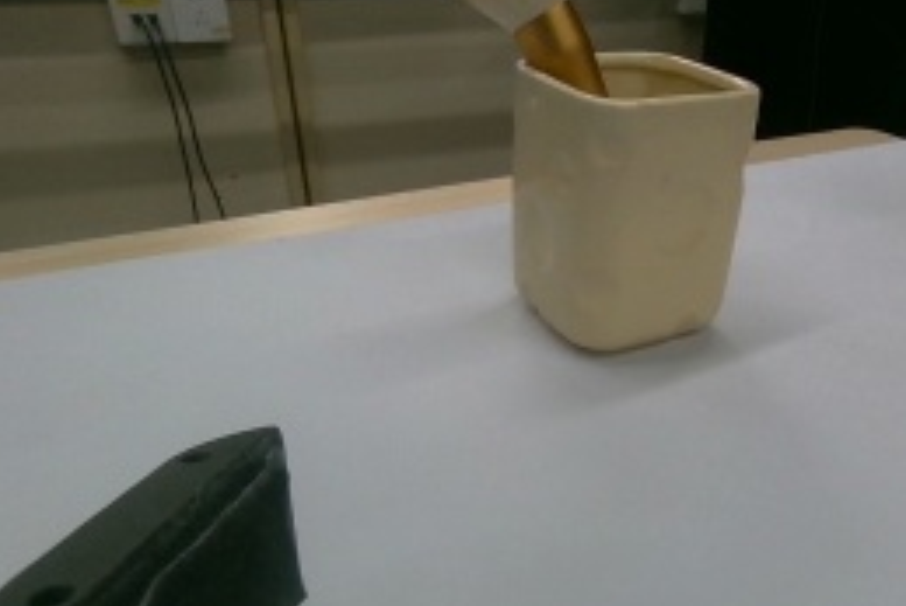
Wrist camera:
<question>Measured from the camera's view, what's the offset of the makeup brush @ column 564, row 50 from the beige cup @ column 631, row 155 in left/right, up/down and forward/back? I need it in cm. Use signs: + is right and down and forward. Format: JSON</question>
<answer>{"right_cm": -2.5, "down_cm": -4.9, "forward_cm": 2.1}</answer>
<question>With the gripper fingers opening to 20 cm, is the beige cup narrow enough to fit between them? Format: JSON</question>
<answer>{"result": true}</answer>
